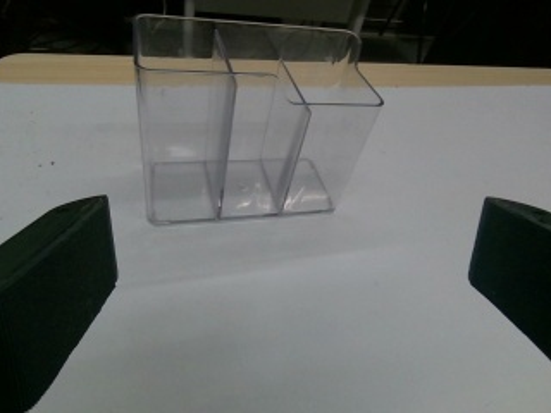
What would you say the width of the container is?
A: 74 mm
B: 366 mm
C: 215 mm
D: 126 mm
D
